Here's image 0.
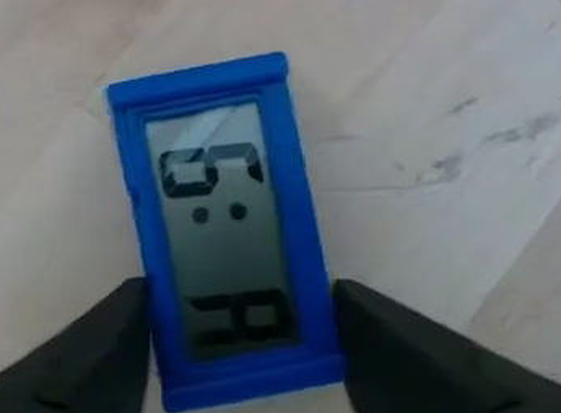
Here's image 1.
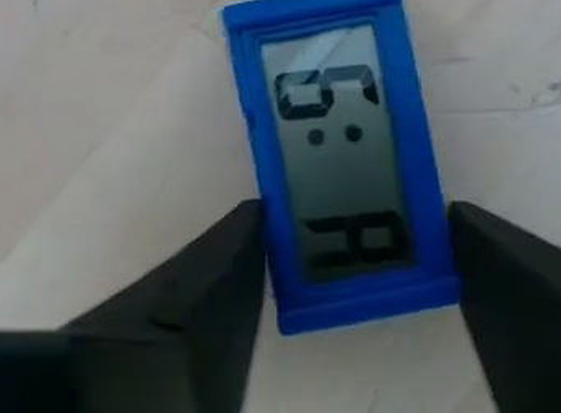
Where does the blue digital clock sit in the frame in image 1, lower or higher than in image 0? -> higher
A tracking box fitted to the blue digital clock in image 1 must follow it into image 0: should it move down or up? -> down
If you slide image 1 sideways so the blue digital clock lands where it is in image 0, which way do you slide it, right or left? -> left
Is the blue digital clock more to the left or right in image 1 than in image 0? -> right
